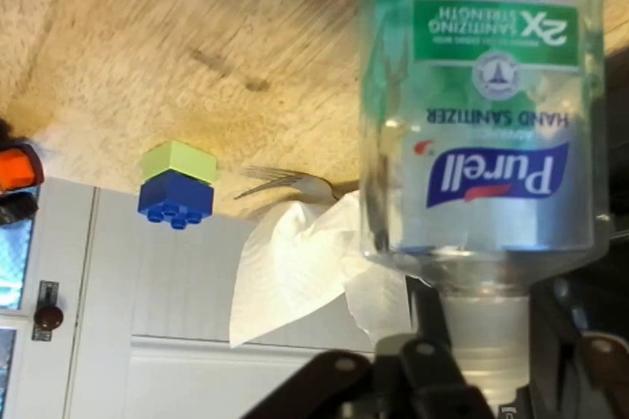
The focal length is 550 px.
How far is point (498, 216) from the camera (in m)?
0.137
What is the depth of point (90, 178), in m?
0.402
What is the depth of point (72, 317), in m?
1.453
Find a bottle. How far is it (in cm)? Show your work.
Position in the image: (487, 218)
Endpoints: (361, 193), (606, 193)
Span in pixels = 606 - 361 = 245 px
Real span: about 6.7 cm
Depth = focal length * real span / span in pixels = 550 * 6.7 / 245 = 15.0 cm
